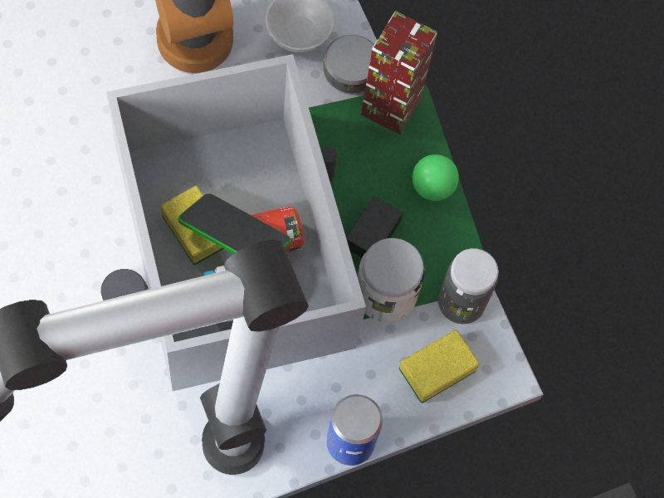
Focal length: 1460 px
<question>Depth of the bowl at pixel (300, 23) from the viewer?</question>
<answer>2.22m</answer>
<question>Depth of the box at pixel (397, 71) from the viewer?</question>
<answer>2.00m</answer>
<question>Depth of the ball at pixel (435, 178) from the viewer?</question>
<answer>2.07m</answer>
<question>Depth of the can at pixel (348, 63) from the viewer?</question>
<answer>2.16m</answer>
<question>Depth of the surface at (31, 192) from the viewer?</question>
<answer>2.09m</answer>
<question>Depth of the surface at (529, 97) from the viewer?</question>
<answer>3.09m</answer>
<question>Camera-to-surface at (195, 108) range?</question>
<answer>2.05m</answer>
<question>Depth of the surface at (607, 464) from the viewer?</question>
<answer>2.80m</answer>
